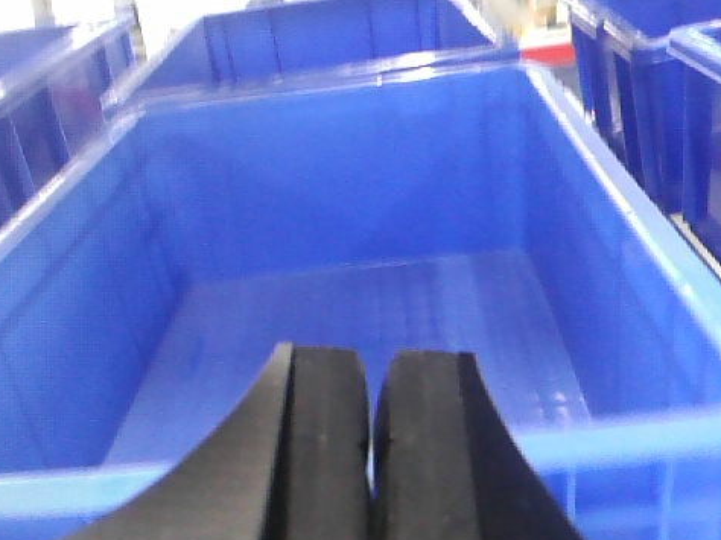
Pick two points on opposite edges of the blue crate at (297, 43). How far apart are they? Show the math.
Real size ≈ 34.0 cm
Opposite edges: (146, 63), (481, 19)
Size in pixels = √((481 - 146)² + (63 - 19)²) = 338 px
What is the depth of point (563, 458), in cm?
19.9
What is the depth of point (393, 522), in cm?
8.3
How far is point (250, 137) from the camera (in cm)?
59.2
